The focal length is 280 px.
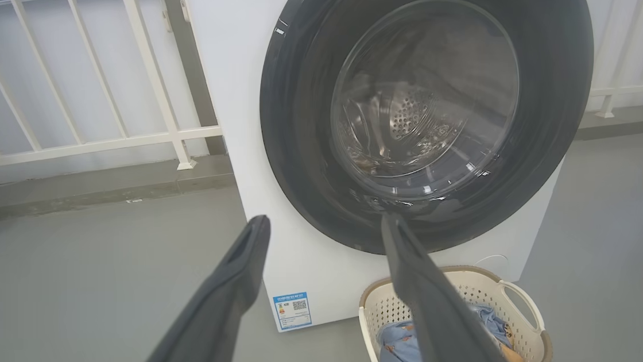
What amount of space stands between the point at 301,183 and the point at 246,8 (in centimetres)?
22.8

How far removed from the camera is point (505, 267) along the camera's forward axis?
61.6 centimetres

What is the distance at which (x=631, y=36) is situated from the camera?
111.6cm

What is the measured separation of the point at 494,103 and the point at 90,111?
127.4 cm

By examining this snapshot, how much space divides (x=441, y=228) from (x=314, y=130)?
10.89 inches

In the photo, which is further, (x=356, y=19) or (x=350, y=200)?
(x=350, y=200)

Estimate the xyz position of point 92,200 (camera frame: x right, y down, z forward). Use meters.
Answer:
(-0.857, 0.074, 1.077)

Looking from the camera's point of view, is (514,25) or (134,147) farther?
(134,147)

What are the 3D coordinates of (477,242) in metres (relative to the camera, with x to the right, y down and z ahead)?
(0.313, 0.125, 0.562)

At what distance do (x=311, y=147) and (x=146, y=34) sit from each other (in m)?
0.825

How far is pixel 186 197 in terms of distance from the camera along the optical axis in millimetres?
1129

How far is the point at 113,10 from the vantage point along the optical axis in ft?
2.963

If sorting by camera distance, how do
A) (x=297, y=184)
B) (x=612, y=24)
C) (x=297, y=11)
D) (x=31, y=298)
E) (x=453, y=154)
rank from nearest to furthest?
(x=297, y=11) < (x=297, y=184) < (x=453, y=154) < (x=31, y=298) < (x=612, y=24)

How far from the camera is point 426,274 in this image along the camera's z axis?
7.7 cm

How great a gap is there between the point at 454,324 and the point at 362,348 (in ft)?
1.946

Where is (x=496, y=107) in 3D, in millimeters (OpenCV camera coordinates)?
(284, -118, 442)

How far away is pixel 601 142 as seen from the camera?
1.286 m

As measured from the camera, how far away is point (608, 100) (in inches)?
51.80

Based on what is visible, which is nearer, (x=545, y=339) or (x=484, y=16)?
(x=484, y=16)

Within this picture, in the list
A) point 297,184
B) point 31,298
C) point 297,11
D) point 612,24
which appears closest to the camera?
point 297,11

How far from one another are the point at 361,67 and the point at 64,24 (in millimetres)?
1078

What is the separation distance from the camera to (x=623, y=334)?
1.728 ft

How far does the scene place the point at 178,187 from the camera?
110.6cm
